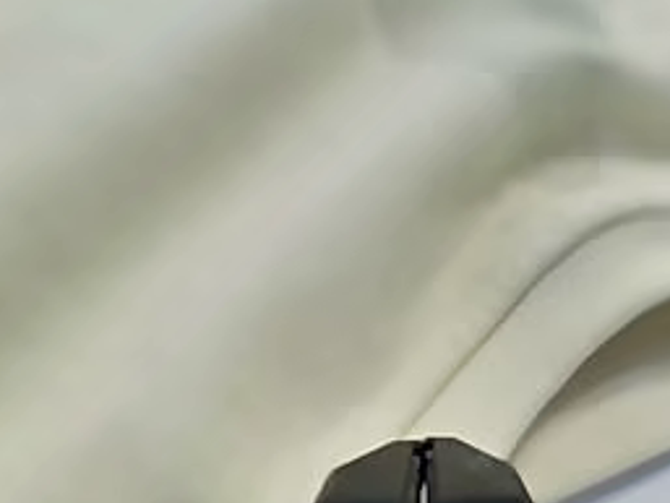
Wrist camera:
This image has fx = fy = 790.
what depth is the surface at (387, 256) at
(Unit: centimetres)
14.4 cm
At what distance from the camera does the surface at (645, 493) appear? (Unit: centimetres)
12.7 cm
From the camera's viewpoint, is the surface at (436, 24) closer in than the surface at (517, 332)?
No
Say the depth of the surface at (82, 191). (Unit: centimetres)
14.4 cm
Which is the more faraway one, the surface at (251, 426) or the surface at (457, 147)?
The surface at (457, 147)
